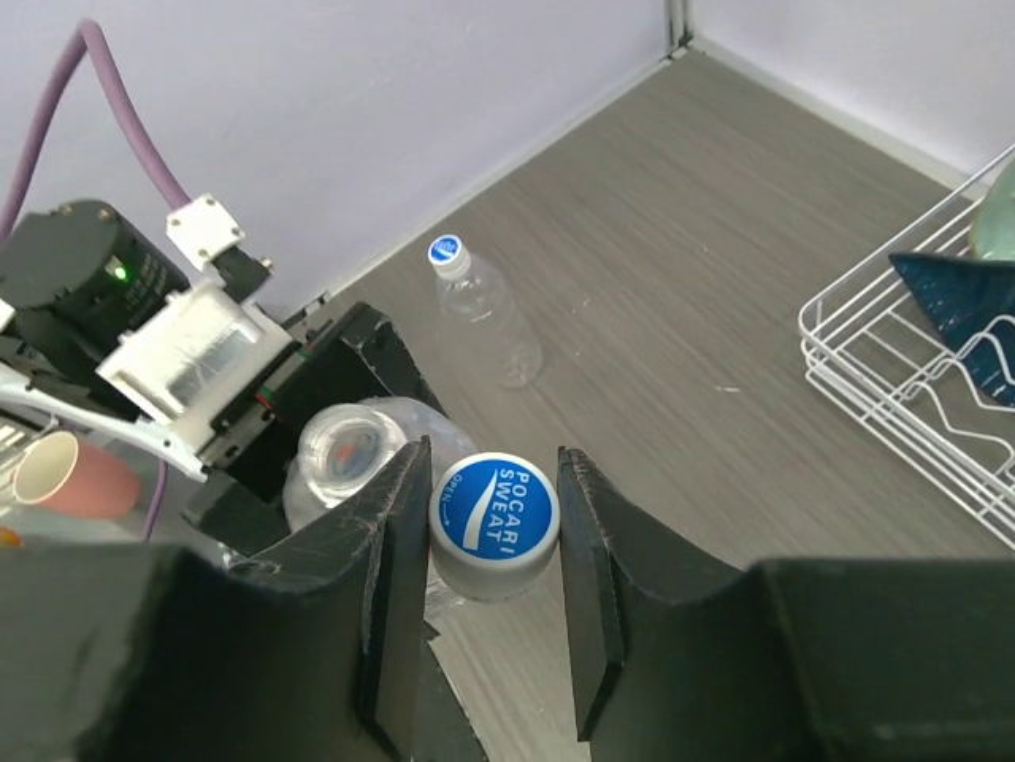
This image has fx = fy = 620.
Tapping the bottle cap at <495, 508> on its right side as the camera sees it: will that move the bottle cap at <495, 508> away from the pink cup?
No.
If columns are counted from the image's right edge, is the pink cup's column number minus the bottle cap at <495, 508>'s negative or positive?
Positive.
